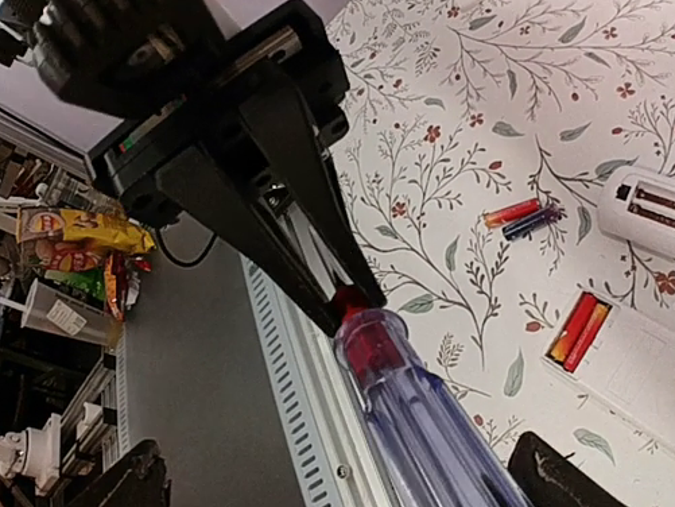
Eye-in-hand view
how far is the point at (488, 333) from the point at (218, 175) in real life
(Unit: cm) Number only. 22.4
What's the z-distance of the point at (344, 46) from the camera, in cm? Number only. 57.7
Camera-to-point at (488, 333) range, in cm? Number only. 29.7
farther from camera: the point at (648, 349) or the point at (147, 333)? point at (147, 333)
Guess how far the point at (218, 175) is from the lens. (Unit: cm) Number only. 14.0
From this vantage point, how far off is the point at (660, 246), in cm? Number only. 22.2
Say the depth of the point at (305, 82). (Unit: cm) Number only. 16.9
